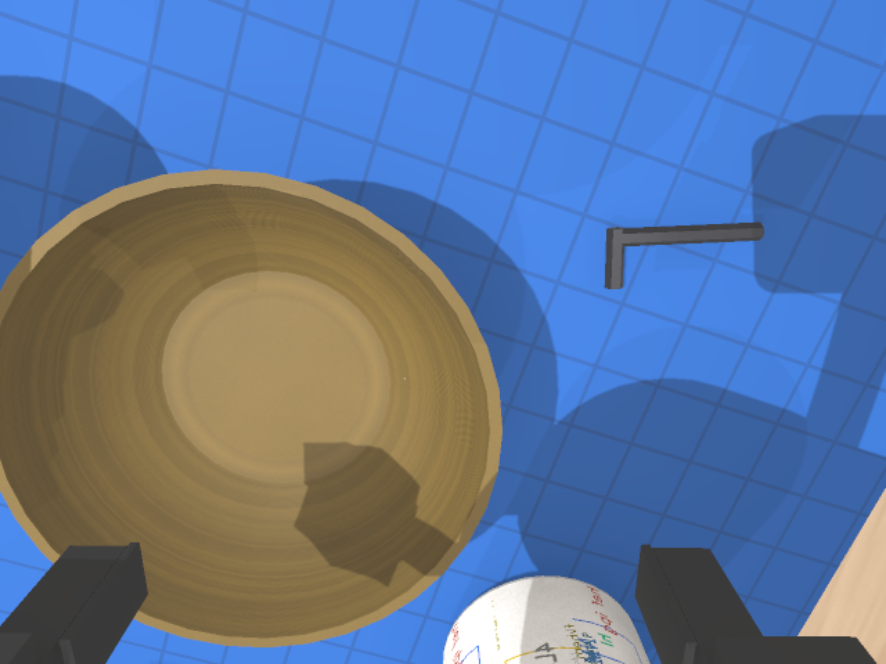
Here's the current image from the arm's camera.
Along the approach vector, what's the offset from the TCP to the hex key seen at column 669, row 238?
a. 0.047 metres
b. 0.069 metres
b
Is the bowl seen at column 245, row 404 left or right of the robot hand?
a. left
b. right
a
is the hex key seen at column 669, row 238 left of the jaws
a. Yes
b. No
b
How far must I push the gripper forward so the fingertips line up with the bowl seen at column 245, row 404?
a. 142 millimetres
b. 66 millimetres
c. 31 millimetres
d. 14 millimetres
b
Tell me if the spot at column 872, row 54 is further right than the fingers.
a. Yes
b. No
a
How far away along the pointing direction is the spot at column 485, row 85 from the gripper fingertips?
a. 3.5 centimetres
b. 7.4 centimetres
b
